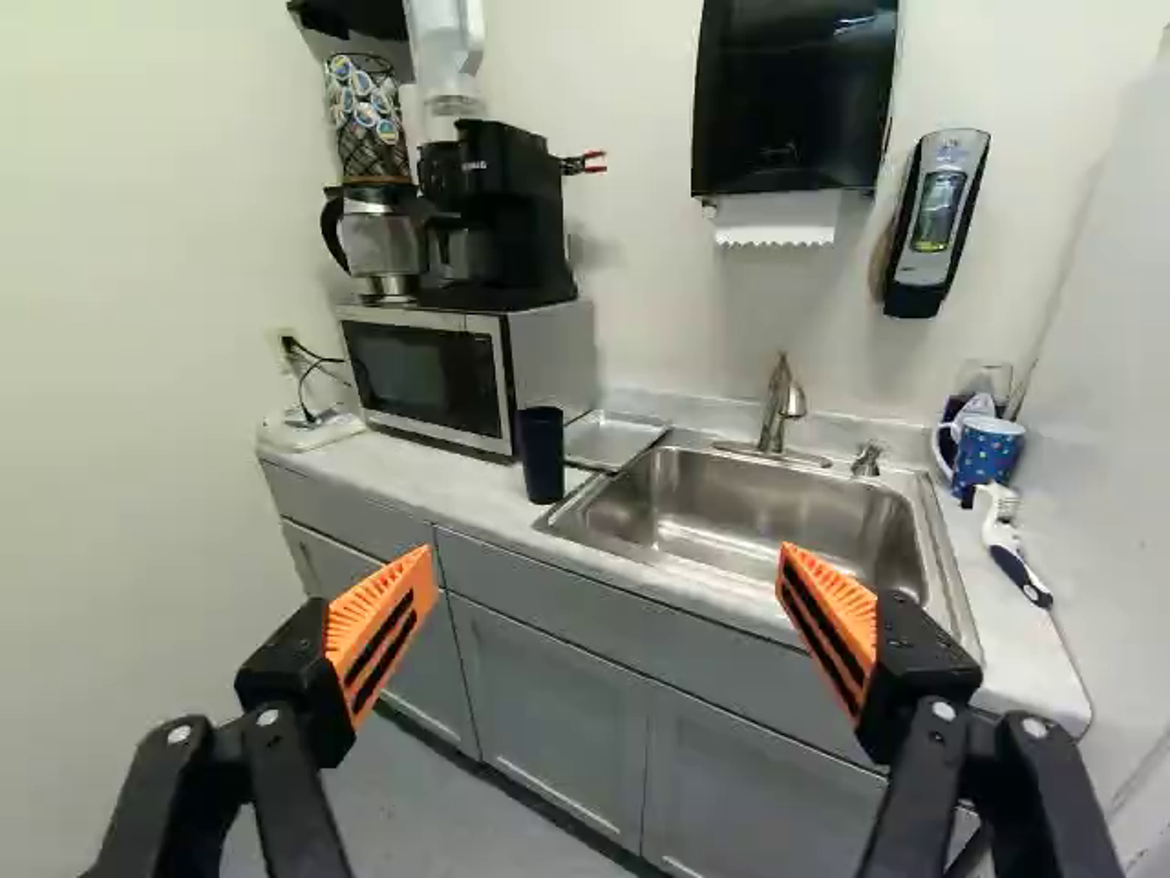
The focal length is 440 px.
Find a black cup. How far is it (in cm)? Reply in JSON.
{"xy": [538, 425], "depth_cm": 70.7}
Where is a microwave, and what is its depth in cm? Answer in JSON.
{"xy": [445, 375], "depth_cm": 87.3}
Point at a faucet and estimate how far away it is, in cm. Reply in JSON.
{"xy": [787, 403], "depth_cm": 71.6}
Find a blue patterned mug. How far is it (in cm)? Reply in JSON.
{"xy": [989, 443], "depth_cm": 70.0}
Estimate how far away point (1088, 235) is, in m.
0.606
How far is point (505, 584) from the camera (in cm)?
73.6
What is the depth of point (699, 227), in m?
0.923
